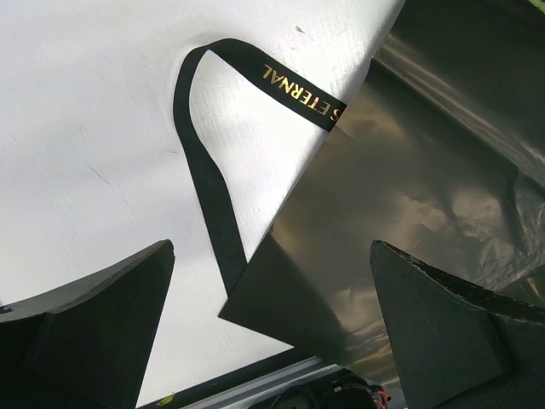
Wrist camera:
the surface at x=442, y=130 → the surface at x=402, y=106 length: 1.8 in
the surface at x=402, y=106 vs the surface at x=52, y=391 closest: The surface at x=52, y=391
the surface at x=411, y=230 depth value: 12.3 in
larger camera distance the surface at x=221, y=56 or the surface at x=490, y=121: The surface at x=490, y=121
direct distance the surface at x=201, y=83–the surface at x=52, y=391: 8.5 in
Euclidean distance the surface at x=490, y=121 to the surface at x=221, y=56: 9.2 in
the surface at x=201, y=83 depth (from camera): 9.6 in
